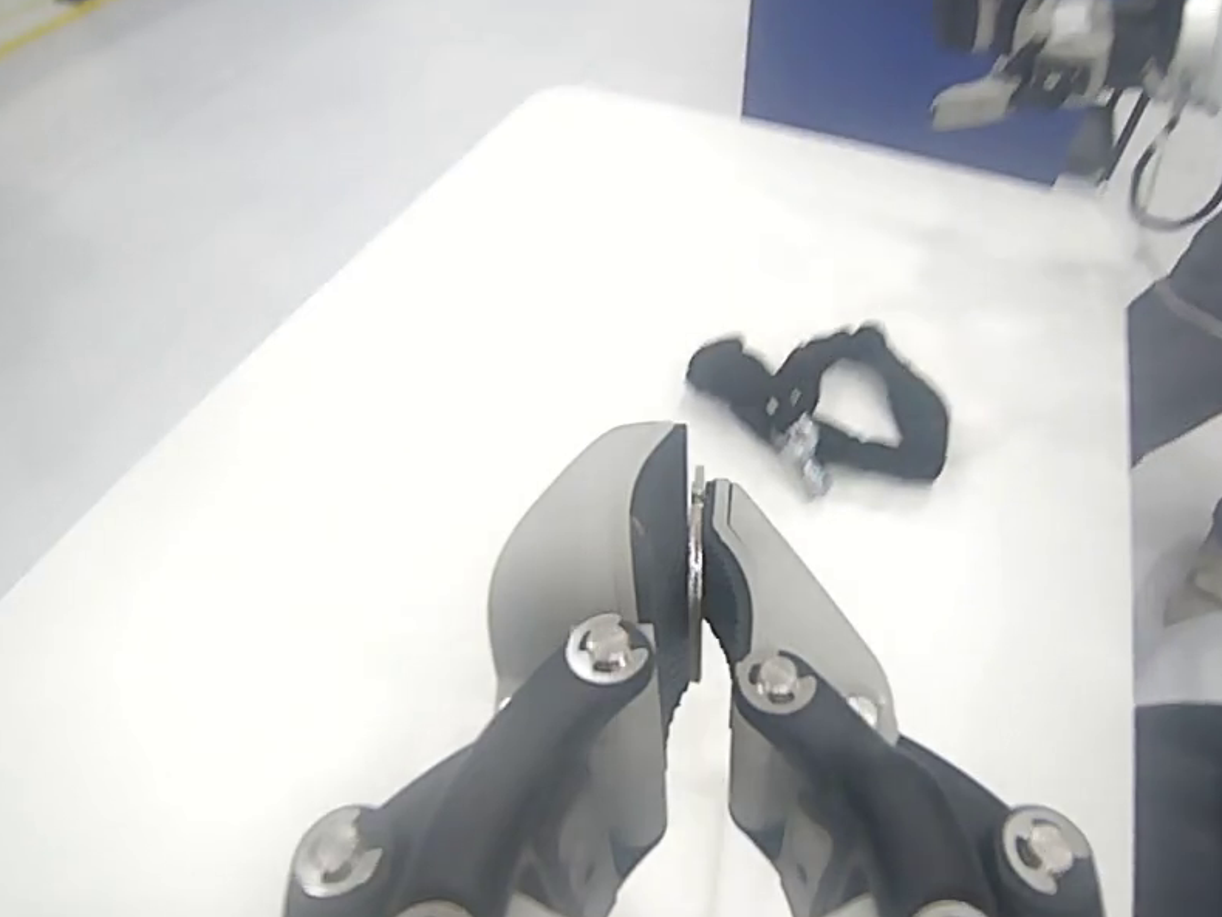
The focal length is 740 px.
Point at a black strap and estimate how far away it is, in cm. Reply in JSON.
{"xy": [766, 398], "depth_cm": 46.6}
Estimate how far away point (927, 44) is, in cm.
80.4
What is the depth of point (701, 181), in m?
0.67
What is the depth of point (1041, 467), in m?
0.48
